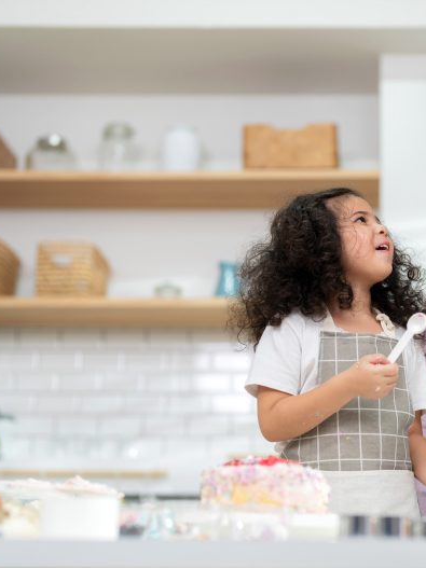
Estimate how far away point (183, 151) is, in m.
4.27
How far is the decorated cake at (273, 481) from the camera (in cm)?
120.7
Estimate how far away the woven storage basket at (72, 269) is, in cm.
406.2
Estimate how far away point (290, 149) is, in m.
4.16
